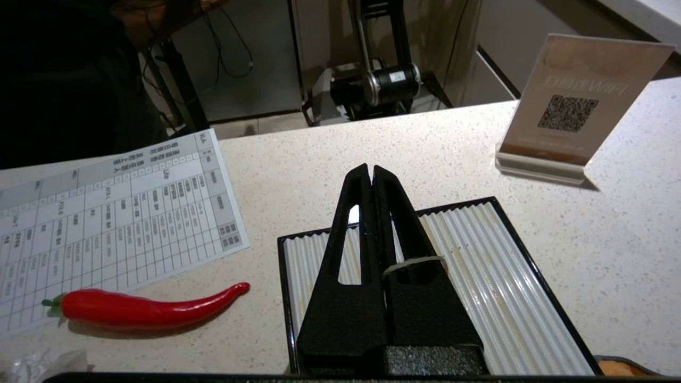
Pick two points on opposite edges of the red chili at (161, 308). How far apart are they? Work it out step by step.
Real span ≈ 17.1 cm
Opposite edges: (48, 313), (229, 306)
Span in pixels = √((229 - 48)² + (313 - 306)²) = 181 px
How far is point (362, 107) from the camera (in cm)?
144.8
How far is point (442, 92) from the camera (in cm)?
172.7
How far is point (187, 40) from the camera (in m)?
1.57
